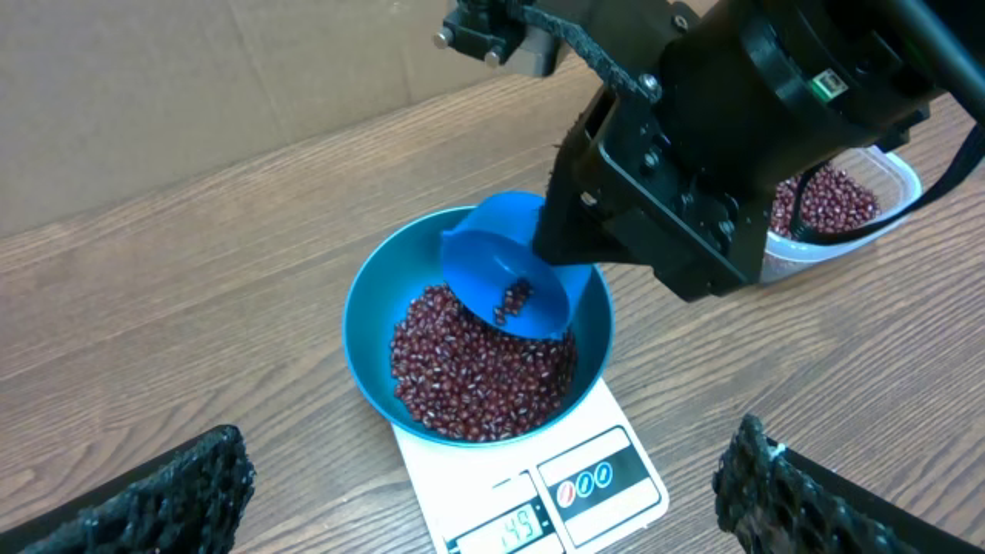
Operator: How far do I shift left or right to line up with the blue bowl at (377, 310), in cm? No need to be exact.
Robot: About 8 cm to the left, I think.
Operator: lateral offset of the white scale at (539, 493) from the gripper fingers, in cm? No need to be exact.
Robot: Something like 3 cm to the right.
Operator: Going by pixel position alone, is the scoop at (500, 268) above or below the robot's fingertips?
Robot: In the photo, the scoop at (500, 268) is above the robot's fingertips.
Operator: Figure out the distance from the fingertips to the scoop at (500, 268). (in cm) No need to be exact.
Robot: Something like 21 cm.
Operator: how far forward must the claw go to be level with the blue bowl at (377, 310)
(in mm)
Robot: That'd be 234 mm.
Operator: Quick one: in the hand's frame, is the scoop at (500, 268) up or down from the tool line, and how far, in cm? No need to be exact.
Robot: Move 5 cm down.
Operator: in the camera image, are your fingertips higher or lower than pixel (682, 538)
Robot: The fingertips are higher in the camera image.
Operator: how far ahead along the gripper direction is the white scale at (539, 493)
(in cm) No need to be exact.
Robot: That'd be 16 cm.
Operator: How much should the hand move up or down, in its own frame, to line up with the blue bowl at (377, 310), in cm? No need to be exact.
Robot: The gripper should go 10 cm down.
